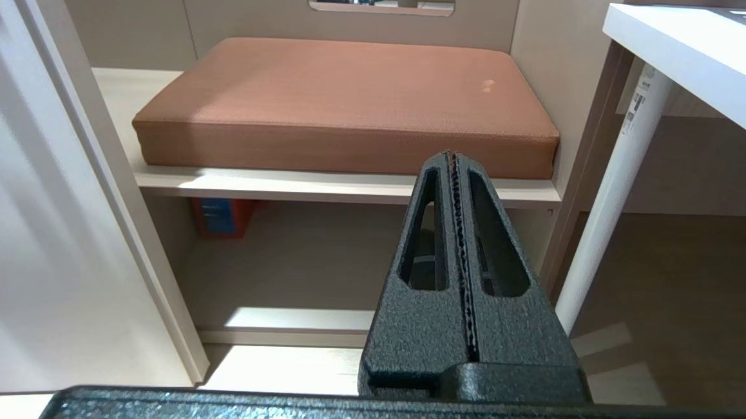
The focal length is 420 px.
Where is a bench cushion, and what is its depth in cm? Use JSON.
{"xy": [344, 101], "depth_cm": 72.1}
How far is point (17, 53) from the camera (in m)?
0.44
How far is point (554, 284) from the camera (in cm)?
78.2
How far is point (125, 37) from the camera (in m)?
1.01
